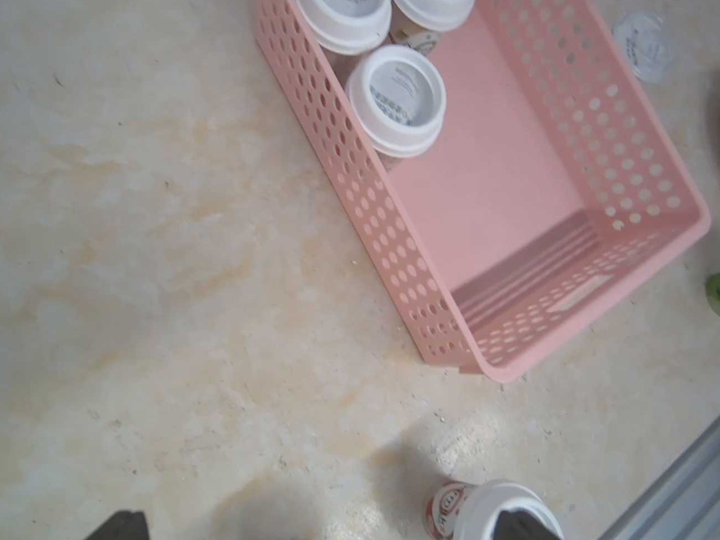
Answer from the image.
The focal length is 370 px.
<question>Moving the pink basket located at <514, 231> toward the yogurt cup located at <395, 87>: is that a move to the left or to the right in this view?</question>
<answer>left</answer>
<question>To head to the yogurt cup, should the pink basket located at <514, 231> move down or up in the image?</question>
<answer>up</answer>
